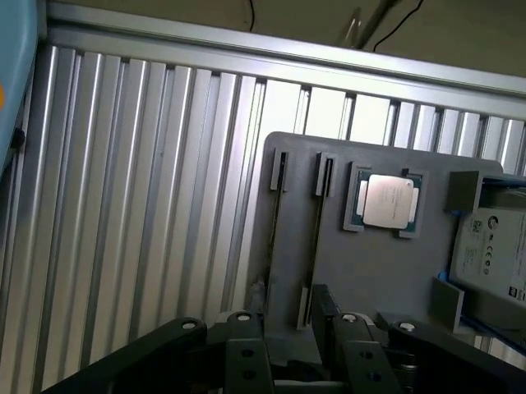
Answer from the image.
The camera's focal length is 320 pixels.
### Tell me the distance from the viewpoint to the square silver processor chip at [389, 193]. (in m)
It's about 0.264 meters away.

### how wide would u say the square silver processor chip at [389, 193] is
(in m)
The square silver processor chip at [389, 193]: about 0.037 meters.

